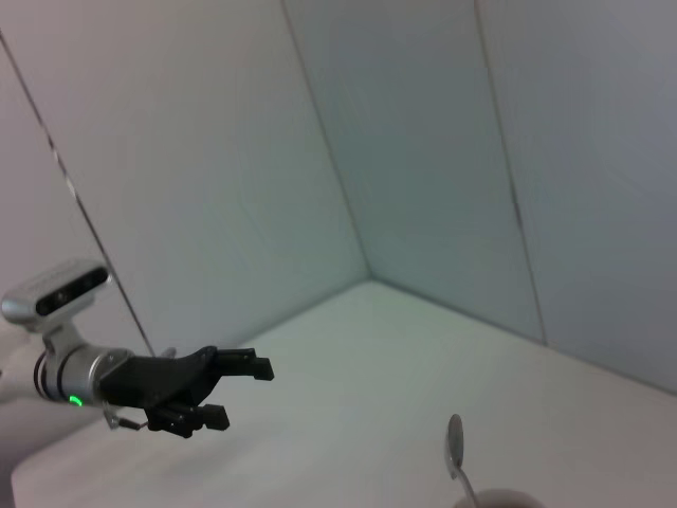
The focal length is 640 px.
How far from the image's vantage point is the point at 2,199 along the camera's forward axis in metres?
0.832

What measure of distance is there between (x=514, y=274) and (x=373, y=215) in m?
0.292

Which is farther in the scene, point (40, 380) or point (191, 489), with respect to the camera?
point (191, 489)

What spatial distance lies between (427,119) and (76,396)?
0.478 m

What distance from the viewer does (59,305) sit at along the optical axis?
0.585 metres

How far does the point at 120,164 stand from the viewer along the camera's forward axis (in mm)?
886

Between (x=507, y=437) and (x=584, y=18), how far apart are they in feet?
1.283

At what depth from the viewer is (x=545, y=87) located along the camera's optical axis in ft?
1.916

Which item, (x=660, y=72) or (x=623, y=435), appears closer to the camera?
(x=660, y=72)

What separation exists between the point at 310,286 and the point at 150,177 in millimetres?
305

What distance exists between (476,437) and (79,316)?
57.1 centimetres

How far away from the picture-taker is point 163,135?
2.964 feet

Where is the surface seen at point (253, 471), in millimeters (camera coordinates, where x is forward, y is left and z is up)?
(701, 100, -235)

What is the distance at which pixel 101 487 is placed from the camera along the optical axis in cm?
75.5

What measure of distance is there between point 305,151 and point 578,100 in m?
0.515

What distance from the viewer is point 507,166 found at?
0.672 m

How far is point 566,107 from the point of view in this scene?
0.573 meters

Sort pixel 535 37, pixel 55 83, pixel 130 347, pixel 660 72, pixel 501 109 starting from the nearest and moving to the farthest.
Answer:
pixel 660 72 < pixel 535 37 < pixel 501 109 < pixel 55 83 < pixel 130 347

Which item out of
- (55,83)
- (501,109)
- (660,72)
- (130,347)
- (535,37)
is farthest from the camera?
(130,347)

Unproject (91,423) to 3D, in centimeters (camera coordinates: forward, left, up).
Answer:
(90.9, 35.7, -23.7)

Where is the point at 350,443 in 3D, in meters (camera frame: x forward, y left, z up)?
(0.696, -0.005, -0.205)

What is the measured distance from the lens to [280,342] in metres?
0.967

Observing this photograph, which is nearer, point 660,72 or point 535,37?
point 660,72
